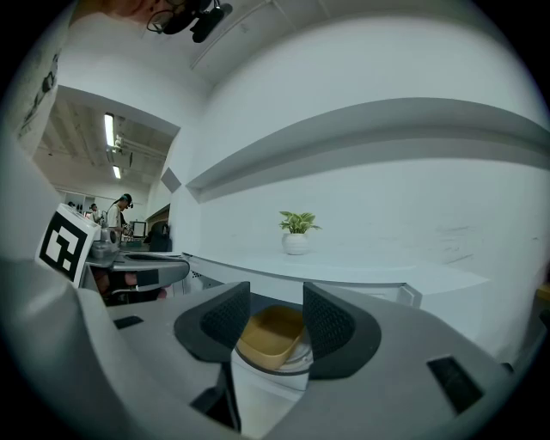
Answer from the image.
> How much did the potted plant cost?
I can't tell the plant's price from a photo.
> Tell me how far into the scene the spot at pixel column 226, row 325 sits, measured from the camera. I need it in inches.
2.7
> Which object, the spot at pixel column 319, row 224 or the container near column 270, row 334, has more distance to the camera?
spot at pixel column 319, row 224
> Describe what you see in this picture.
A wide-angle view shows a gripper with dark textured jaws around a yellowish-brown object, with a potted green plant on a white surface ahead and people in a room to the left.
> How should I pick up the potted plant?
Hold the pot, not the leaves, and keep it upright.
